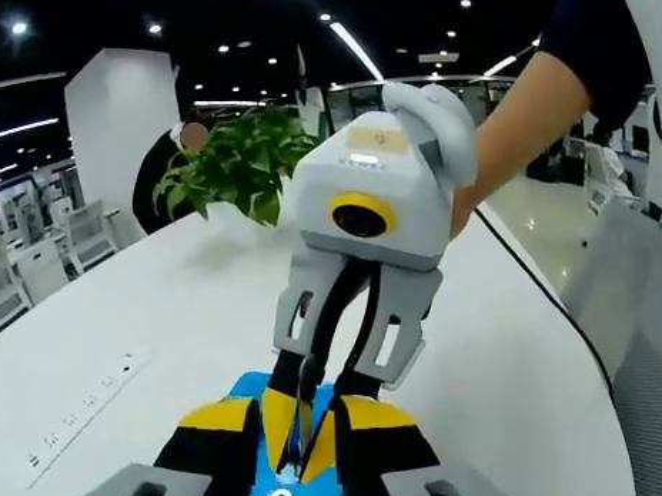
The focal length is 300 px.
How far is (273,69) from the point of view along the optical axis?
4.382 m

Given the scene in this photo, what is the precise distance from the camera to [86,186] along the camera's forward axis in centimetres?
256.1

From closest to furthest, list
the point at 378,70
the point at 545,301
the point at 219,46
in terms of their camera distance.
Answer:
the point at 545,301 < the point at 219,46 < the point at 378,70

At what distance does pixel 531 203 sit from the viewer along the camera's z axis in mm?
3511

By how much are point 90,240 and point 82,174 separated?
1.185m

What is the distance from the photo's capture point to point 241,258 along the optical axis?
65.4 centimetres

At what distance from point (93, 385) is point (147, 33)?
373.0 cm

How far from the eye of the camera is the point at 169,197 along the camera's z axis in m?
0.566

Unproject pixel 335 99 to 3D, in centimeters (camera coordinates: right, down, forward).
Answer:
(16.4, -293.6, 543.4)

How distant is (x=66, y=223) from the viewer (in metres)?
1.812

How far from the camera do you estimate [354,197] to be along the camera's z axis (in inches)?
4.50

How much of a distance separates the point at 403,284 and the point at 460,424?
6.78 inches

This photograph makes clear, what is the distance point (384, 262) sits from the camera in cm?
15.8

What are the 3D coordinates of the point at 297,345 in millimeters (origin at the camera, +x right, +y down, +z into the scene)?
(-17, 51, 150)

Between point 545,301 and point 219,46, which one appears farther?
point 219,46

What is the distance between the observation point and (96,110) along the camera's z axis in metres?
2.219

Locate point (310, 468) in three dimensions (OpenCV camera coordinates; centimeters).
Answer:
(-0.7, 10.9, 12.0)

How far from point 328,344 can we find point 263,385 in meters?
0.117

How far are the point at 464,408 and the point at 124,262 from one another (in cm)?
93.0

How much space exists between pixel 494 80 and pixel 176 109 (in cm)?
572.9

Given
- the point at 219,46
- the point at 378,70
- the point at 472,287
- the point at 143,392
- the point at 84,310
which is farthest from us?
the point at 378,70

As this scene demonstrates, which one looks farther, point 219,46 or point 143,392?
point 219,46

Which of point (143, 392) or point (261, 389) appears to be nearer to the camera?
point (261, 389)
